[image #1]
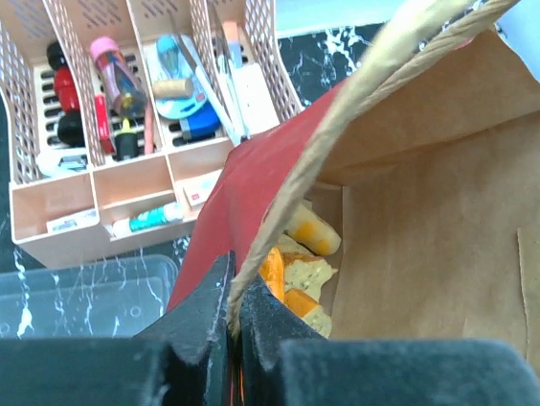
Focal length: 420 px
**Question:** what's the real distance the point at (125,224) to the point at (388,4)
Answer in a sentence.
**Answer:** The direct distance between the point at (125,224) and the point at (388,4) works out to 53.4cm.

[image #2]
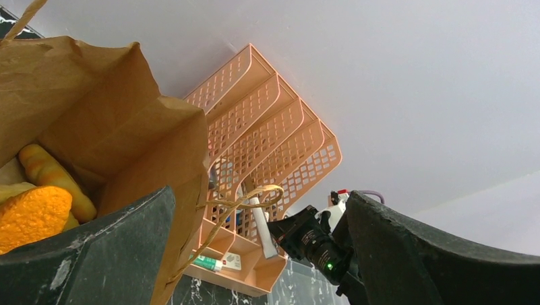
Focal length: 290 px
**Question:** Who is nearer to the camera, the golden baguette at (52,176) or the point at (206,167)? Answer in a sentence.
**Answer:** The nearer to the camera, of the golden baguette at (52,176) and the point at (206,167), is the point at (206,167).

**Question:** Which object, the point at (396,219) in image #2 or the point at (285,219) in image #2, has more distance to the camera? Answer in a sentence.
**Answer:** Measured from the camera, the farther of the point at (396,219) in image #2 and the point at (285,219) in image #2 is the point at (285,219) in image #2.

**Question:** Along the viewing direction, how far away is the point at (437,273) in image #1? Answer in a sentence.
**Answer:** The point at (437,273) in image #1 has a depth from the camera of 29.0cm.

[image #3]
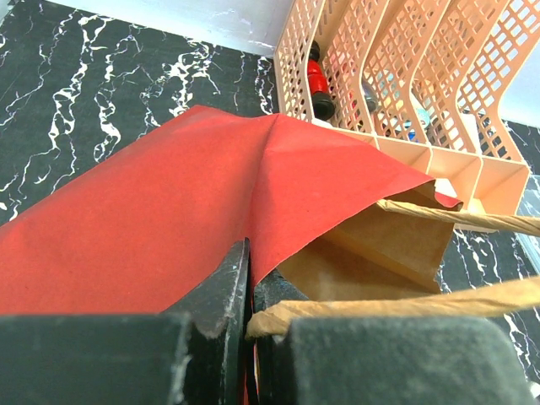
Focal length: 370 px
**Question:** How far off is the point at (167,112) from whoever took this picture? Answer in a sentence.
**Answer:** The point at (167,112) is at a depth of 48.6cm.

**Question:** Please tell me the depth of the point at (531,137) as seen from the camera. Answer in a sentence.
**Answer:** The range from the camera to the point at (531,137) is 74.8cm.

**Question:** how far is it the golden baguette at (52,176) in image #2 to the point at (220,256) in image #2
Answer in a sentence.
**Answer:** Between the golden baguette at (52,176) in image #2 and the point at (220,256) in image #2, the distance is 29.5cm.

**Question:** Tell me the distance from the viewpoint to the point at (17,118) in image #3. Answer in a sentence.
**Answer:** The distance from the camera to the point at (17,118) in image #3 is 41.0cm.

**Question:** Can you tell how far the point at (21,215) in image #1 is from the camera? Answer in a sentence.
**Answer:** The photo places the point at (21,215) in image #1 at a depth of 40.7cm.

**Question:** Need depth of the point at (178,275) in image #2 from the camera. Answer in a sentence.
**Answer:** Along the camera's viewing axis, the point at (178,275) in image #2 is 20.2cm out.

